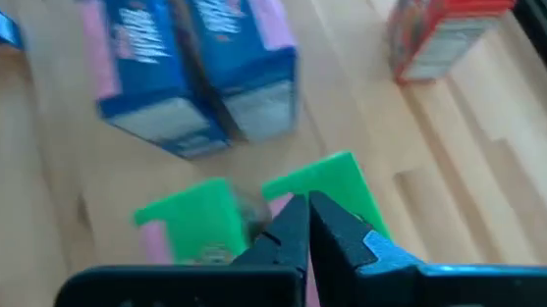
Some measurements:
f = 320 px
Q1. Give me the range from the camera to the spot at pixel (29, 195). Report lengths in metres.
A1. Estimated at 0.318m.

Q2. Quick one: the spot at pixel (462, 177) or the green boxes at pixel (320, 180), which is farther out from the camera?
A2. The spot at pixel (462, 177) is farther.

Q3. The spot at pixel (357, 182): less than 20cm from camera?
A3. Yes

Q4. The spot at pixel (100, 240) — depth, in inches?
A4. I'd say 10.2in.

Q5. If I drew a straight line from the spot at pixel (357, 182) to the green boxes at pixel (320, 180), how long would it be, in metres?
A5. approx 0.016m

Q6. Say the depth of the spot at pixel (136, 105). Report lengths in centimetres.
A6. 15.0cm, roughly.

